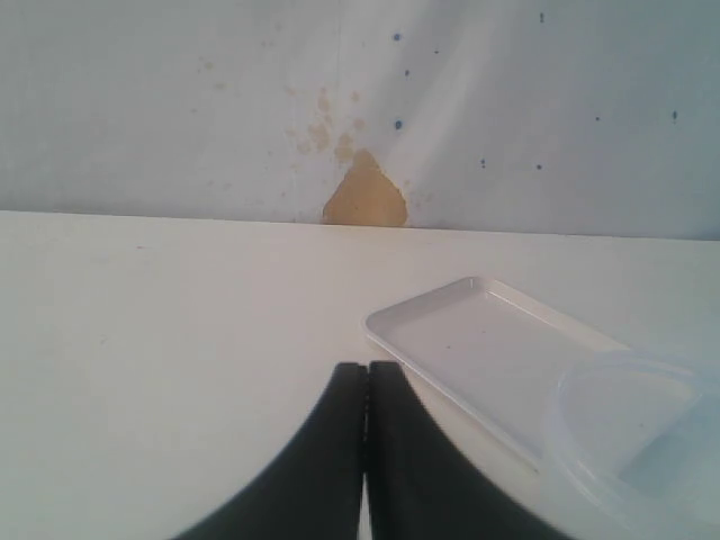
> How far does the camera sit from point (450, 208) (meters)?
Its depth is about 0.725 meters.
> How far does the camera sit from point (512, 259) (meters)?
Its depth is about 0.657 meters.
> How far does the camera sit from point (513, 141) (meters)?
Its depth is about 0.680 meters.
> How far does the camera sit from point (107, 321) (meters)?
Its depth is about 0.495 meters.
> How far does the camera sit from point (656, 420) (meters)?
Its depth is about 0.403 meters.
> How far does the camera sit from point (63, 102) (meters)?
Its depth is about 0.626 meters.
